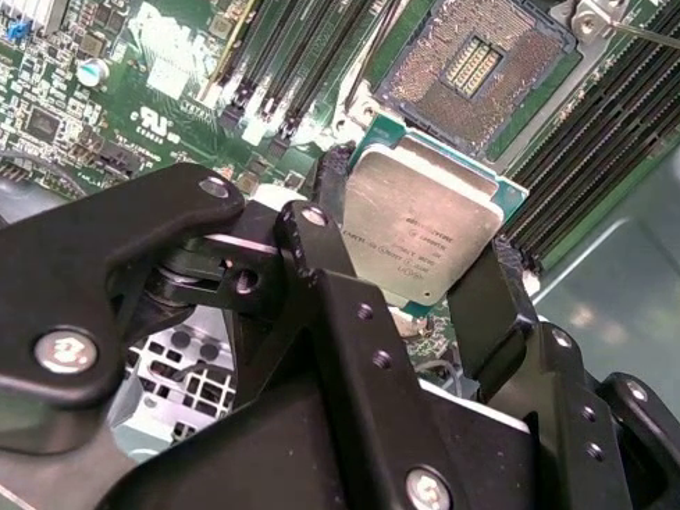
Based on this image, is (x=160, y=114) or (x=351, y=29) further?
(x=160, y=114)

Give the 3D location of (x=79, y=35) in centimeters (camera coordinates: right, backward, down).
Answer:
(-9.6, -20.7, -8.1)

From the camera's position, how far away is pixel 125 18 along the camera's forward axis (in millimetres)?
203

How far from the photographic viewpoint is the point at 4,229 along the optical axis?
0.249 ft

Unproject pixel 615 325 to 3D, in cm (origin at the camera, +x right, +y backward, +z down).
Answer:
(10.6, -20.6, 2.7)

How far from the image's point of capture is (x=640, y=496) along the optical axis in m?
0.10

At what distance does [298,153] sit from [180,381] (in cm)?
14.1

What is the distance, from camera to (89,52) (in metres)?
0.21

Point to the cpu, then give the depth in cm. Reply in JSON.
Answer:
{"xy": [422, 218], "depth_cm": 14.8}

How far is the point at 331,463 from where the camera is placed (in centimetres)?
6.9

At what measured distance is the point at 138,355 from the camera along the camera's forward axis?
0.955ft

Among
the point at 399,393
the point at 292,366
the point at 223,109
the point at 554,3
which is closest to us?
the point at 399,393

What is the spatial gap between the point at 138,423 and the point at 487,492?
16.2cm

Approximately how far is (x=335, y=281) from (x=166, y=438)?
0.15 meters

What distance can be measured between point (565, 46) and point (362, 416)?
17.8cm

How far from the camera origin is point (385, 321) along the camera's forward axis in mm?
89

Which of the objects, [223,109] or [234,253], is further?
[223,109]

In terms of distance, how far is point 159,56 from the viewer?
0.21 metres
